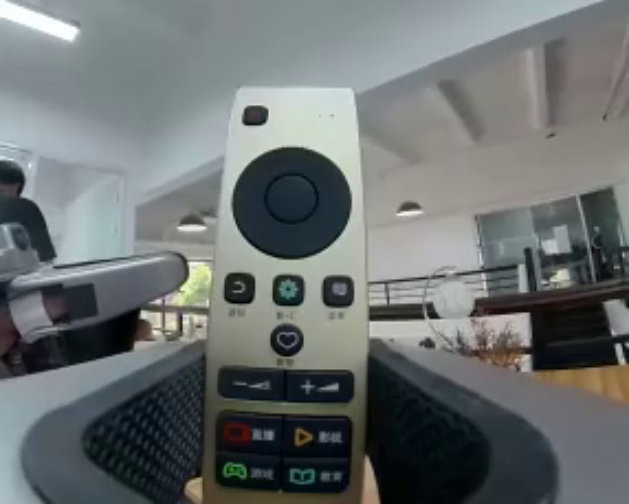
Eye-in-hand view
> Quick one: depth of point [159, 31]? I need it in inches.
about 103.3 in
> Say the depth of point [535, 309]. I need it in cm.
about 126.1 cm
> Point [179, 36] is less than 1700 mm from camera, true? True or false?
false
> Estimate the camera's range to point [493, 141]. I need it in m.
about 5.917 m
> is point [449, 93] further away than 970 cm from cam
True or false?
false
